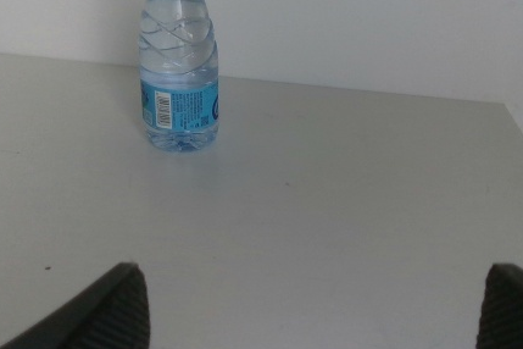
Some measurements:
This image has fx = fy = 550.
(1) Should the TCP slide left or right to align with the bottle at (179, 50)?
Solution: left
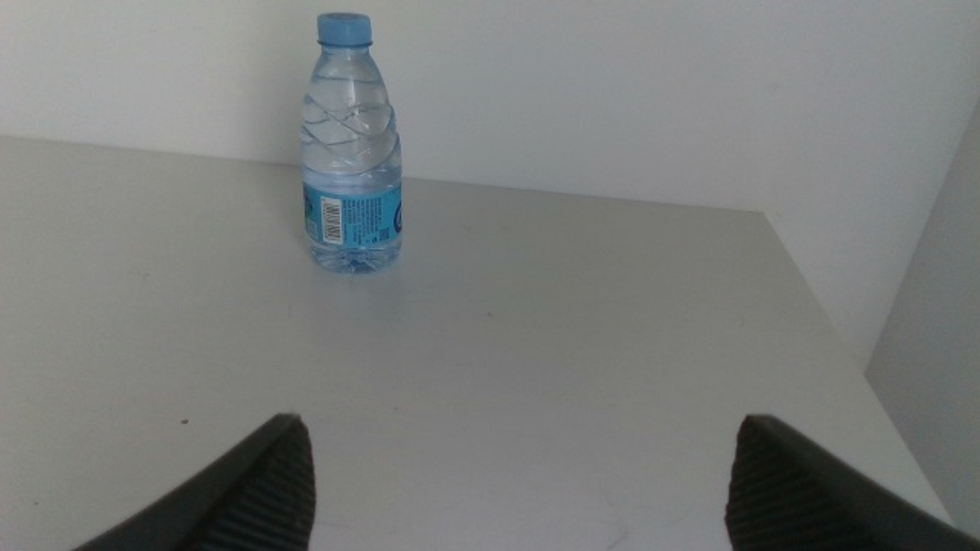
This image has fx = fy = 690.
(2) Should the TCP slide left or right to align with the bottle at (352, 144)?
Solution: left
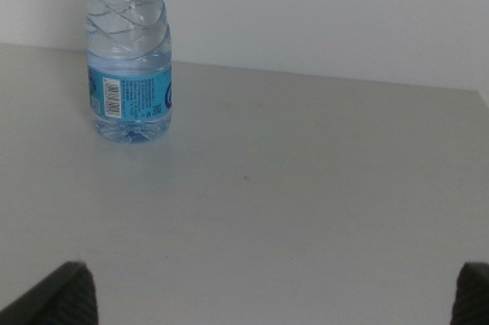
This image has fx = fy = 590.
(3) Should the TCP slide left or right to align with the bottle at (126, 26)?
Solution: left
